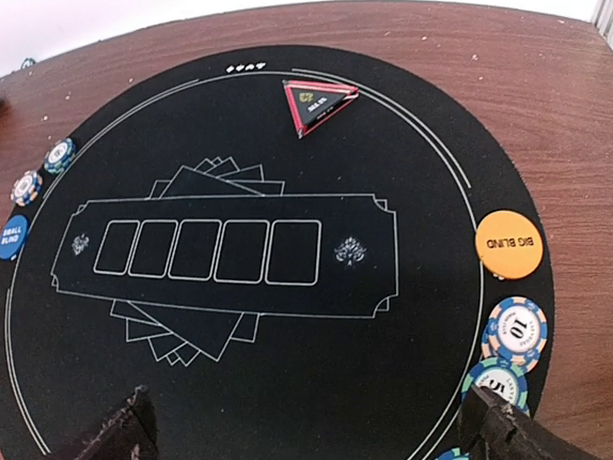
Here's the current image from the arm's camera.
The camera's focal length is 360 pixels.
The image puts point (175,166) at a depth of 28.7 centimetres.
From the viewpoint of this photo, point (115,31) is 47.9 centimetres away.
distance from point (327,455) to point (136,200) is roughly 23.6 centimetres
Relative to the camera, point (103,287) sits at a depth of 24.1 centimetres.
